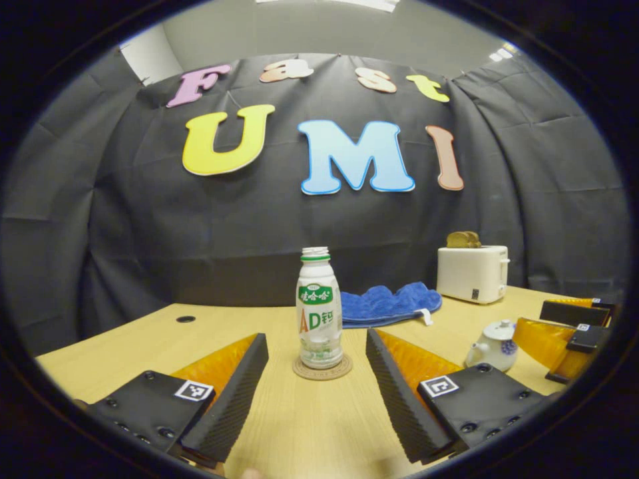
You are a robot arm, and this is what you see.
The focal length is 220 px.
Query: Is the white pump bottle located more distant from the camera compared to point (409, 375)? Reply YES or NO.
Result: I can't find the white pump bottle in this picture.
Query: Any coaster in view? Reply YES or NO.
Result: YES
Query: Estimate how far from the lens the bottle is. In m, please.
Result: 0.233 m
